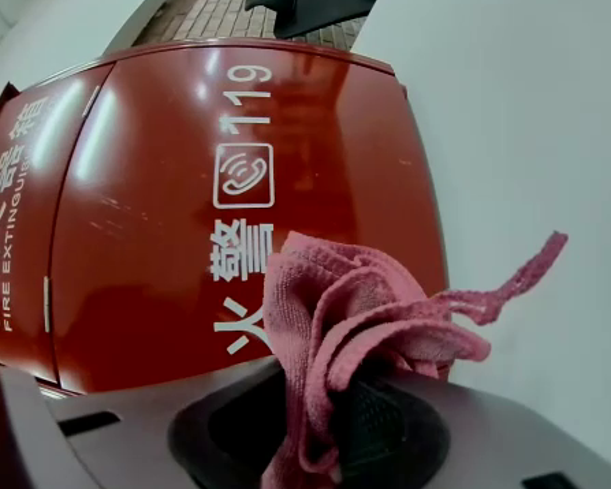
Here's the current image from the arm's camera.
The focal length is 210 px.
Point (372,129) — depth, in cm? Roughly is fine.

Roughly 15 centimetres.

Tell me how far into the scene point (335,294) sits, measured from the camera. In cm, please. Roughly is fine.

Roughly 9 centimetres.

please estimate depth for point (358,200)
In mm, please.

Roughly 133 millimetres.

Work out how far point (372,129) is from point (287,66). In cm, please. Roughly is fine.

Roughly 9 centimetres.

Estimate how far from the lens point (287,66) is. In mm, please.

Roughly 148 millimetres.

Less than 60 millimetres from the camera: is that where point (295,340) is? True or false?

False.

